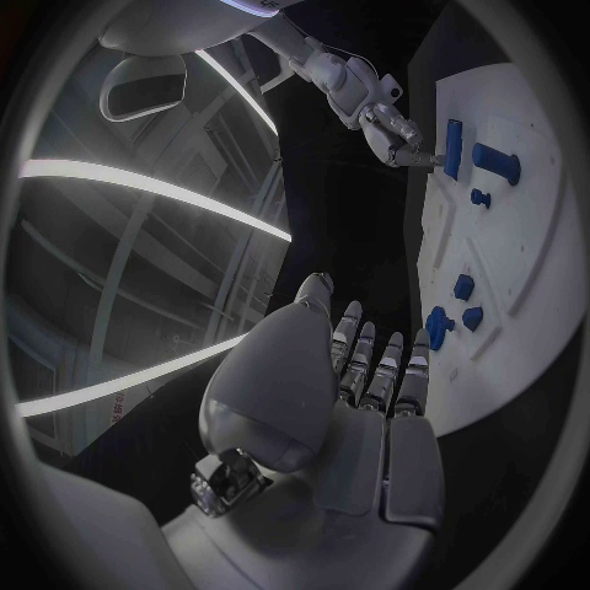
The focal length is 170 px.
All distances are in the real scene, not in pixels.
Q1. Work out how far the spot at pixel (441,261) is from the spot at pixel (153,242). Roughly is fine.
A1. 2.3 m

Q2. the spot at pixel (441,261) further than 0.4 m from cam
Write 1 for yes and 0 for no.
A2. 0

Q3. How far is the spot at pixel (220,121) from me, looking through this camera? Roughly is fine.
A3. 1.9 m

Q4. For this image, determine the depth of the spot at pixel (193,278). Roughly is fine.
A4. 2.0 m

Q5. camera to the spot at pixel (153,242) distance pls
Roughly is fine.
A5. 1.5 m

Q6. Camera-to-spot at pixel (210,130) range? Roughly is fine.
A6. 1.8 m

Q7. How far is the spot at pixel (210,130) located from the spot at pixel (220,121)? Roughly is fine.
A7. 0.2 m

